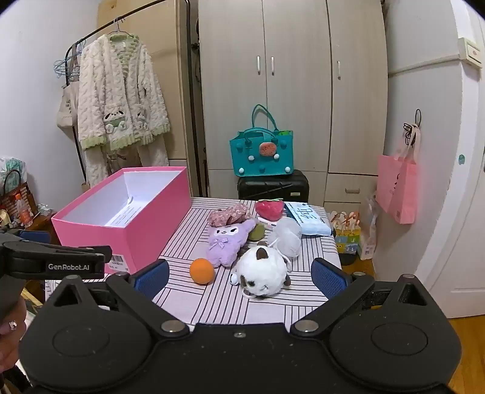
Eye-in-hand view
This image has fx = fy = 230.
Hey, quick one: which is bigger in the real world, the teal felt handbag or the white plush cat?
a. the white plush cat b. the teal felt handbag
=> b. the teal felt handbag
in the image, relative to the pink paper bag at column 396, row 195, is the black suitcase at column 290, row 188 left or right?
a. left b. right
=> a. left
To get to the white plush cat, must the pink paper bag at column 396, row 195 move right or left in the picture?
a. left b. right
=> a. left
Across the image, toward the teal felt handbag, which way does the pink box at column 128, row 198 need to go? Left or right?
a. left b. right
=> b. right
